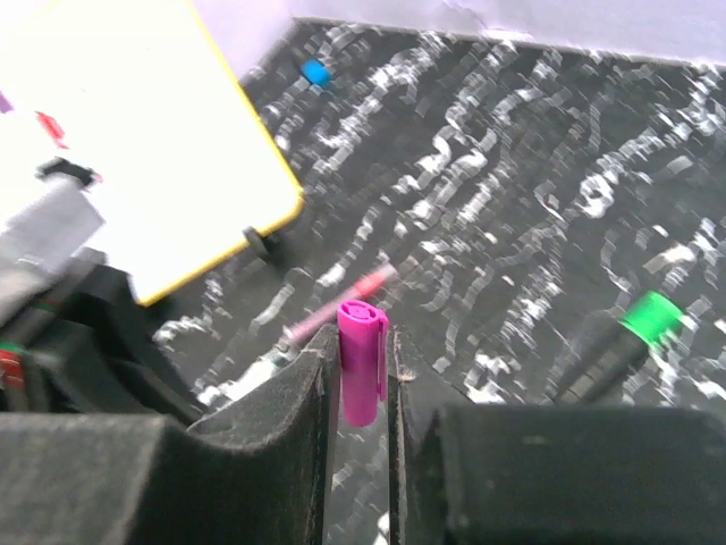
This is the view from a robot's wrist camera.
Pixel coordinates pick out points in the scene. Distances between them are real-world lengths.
Q1. Point (567,246) from point (524,80), distance?
A1. About 23.3 centimeters.

Q2. distance camera point (567,246)
A2. About 40.6 centimeters.

Q3. What's the depth to point (565,156)?
A3. About 45.8 centimeters.

